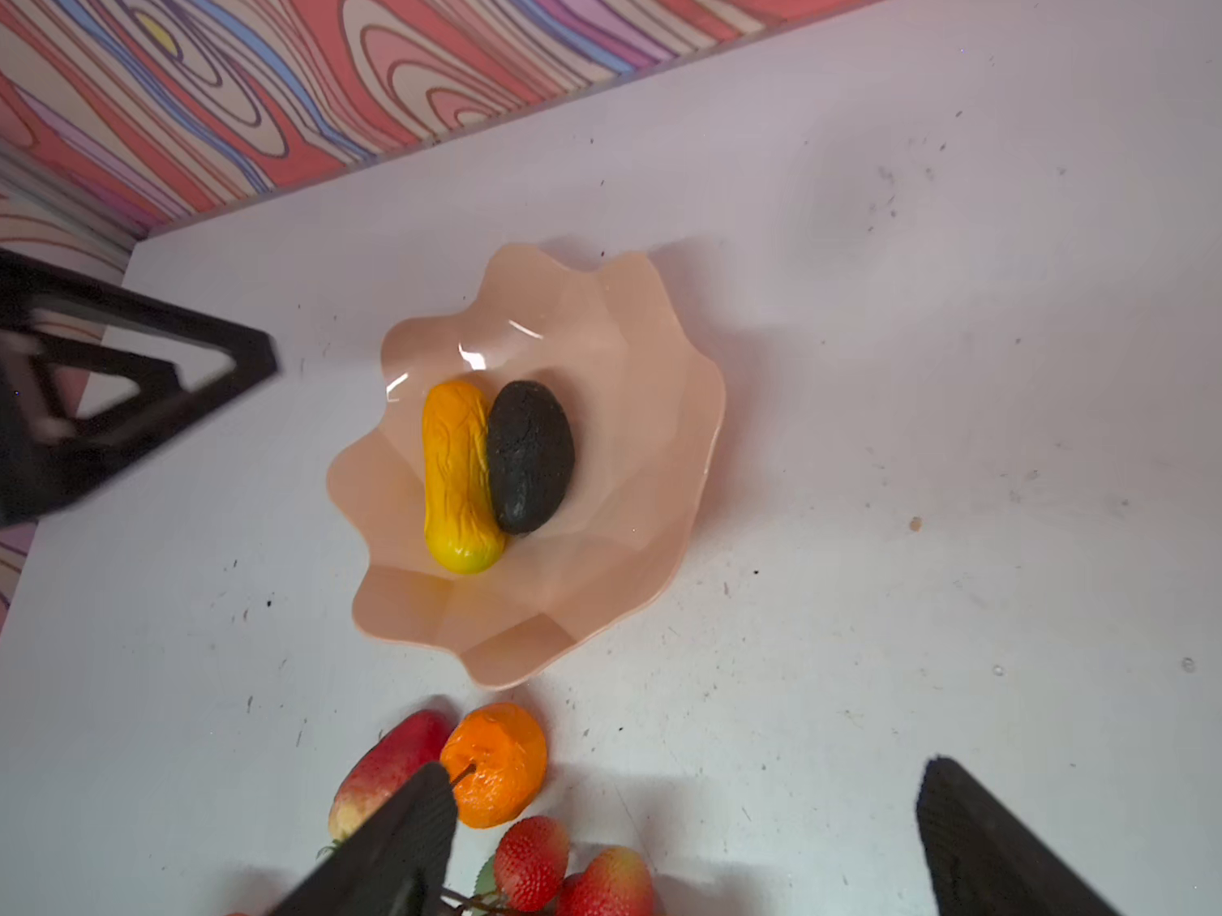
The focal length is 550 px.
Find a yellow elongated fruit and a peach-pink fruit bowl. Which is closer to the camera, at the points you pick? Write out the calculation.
Yellow elongated fruit: at (463, 533), depth ~ 31.4 cm
Peach-pink fruit bowl: at (576, 331), depth ~ 36.6 cm
Comparison: 31.4 < 36.6
Answer: yellow elongated fruit
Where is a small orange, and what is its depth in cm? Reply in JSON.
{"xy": [495, 739], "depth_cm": 29.4}
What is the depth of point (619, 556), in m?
0.318
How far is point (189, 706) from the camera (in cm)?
41.1
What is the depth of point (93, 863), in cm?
39.5
